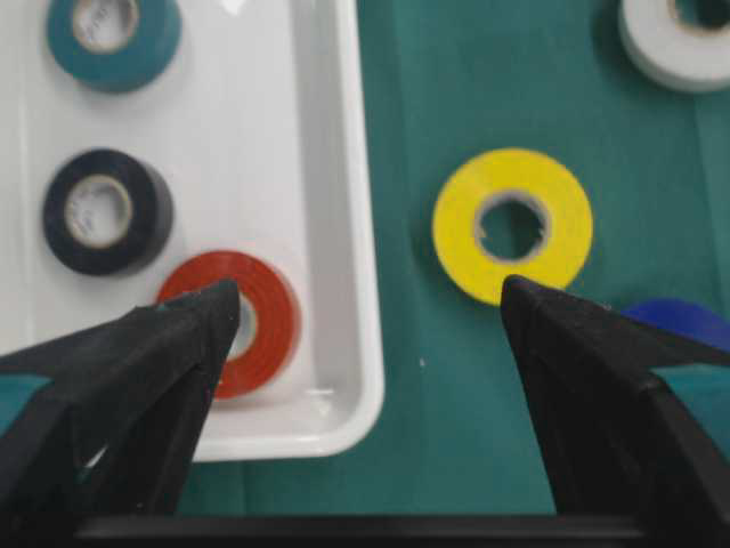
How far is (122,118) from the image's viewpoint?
0.399 m

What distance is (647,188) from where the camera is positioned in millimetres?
351

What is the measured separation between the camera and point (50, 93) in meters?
0.407

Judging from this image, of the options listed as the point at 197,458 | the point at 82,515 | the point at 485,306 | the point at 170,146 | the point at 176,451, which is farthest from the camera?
the point at 170,146

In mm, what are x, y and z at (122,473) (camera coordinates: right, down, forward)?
(-41, 36, 129)

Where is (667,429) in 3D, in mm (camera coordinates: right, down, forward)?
(38, 20, 89)

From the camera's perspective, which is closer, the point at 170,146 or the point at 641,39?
the point at 641,39

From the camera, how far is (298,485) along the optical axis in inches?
14.47

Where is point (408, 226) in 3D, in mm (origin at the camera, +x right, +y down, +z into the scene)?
(28, -21, 370)

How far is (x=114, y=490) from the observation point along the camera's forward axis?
12.6 cm

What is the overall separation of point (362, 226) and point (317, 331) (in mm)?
68

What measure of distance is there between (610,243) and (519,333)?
0.226 meters

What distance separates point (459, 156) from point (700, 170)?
4.55 inches

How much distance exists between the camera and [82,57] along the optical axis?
38.2cm

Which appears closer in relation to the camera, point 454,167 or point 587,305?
point 587,305

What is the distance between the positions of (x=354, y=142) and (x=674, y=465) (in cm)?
26.4

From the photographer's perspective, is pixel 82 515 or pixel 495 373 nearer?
pixel 82 515

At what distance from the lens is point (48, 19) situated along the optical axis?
1.273 feet

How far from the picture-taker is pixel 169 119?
1.293ft

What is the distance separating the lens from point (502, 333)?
0.357m

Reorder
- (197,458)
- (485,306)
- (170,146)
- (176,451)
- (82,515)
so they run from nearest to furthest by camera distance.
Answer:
(82,515) → (176,451) → (197,458) → (485,306) → (170,146)

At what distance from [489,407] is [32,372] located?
0.280 metres

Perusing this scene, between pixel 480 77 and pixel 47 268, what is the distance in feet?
0.835
